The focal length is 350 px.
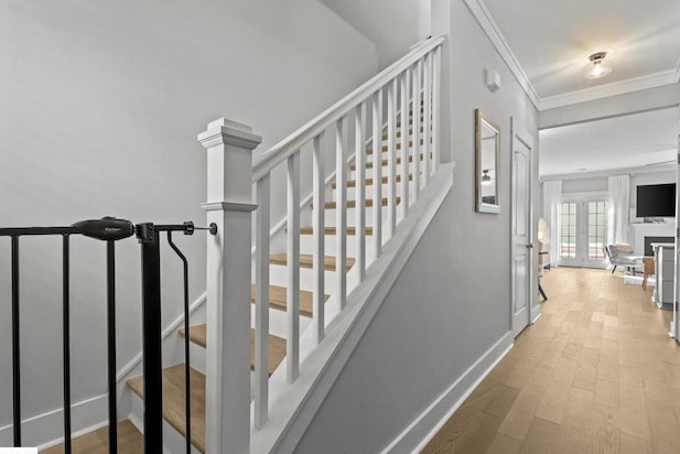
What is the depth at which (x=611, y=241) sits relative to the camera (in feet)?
30.1

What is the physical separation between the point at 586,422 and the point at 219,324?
7.29ft

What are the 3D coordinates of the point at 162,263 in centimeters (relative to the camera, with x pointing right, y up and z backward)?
(-102, -21, -198)

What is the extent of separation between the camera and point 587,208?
32.4 ft

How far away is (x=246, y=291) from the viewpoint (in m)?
1.03

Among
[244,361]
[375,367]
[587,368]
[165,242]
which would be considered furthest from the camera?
[587,368]

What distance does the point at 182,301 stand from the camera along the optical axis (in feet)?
6.67

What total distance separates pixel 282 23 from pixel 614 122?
17.0ft

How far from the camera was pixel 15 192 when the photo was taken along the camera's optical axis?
4.98ft

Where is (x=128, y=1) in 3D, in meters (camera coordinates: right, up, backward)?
(-1.10, 1.17, -1.79)

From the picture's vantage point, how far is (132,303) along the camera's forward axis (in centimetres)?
186

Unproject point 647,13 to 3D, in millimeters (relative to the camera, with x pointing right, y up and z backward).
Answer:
(2283, 1583, -2604)

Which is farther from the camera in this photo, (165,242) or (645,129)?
(645,129)

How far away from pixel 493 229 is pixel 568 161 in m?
6.83

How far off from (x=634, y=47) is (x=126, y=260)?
431cm

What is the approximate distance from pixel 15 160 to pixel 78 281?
61cm

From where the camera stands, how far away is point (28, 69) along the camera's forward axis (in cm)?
154

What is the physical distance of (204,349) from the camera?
1740 mm

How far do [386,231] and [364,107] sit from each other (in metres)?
0.58

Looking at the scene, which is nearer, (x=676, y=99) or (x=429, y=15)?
(x=429, y=15)

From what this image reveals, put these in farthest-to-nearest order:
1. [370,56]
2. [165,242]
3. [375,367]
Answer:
[370,56] > [165,242] > [375,367]

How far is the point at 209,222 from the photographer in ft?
3.27

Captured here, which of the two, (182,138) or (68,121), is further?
(182,138)
